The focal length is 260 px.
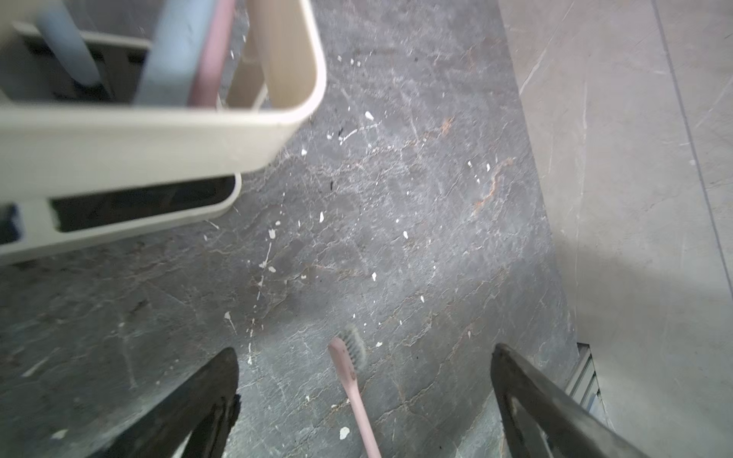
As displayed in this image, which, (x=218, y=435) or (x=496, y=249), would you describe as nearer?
(x=218, y=435)

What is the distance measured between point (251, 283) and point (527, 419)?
0.456 feet

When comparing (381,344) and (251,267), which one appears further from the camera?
(381,344)

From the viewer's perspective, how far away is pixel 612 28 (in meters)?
0.419

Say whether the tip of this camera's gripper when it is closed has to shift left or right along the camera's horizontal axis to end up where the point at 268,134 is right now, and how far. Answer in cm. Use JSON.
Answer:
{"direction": "left", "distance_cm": 2.2}

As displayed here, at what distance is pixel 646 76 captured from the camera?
397 mm

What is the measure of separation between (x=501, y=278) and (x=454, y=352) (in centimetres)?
12.8

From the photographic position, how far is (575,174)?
0.475m

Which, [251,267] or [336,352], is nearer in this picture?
[251,267]

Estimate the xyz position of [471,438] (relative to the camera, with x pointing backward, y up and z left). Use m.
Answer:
(-0.244, -0.195, -0.100)

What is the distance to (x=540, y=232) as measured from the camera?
42.8 cm

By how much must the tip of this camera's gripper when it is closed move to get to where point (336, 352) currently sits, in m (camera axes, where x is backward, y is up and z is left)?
(-0.080, -0.035, 0.020)

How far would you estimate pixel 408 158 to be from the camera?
0.828ft

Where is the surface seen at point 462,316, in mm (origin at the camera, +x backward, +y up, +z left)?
(-264, -94, -99)

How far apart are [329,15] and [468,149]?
0.210 m

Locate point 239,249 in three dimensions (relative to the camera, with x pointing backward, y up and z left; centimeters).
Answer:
(-14.9, -1.6, 7.4)

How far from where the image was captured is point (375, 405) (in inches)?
7.37

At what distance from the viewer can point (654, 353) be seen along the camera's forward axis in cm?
42.0

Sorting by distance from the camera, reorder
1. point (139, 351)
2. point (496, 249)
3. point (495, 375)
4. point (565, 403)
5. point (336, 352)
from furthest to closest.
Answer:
point (496, 249) > point (336, 352) > point (139, 351) > point (495, 375) > point (565, 403)

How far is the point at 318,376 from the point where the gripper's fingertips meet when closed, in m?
0.089

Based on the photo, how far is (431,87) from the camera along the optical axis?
0.975 ft

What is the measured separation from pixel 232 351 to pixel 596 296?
0.607 meters

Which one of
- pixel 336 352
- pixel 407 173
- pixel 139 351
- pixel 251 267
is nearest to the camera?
pixel 139 351

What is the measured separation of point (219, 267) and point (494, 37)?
53.5 centimetres

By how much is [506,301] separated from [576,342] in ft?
0.818

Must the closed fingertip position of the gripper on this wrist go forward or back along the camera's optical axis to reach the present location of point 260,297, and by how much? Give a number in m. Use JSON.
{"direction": "forward", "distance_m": 0.057}

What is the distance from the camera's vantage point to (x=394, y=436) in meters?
0.193
